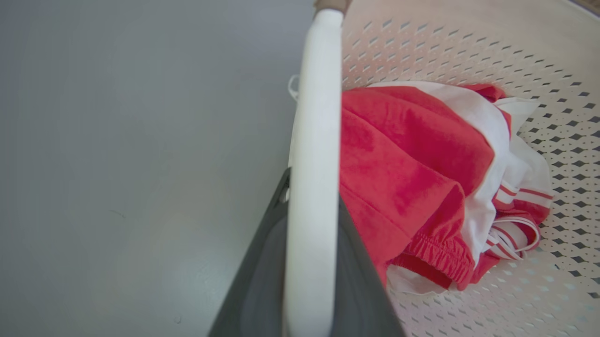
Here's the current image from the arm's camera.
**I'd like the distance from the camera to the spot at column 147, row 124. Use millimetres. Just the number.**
218

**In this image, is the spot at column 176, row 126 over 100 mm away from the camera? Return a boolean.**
true

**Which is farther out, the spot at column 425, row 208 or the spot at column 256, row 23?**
spot at column 256, row 23

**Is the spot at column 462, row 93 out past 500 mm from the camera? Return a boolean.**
false

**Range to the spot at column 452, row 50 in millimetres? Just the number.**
171

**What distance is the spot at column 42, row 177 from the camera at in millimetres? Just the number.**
199

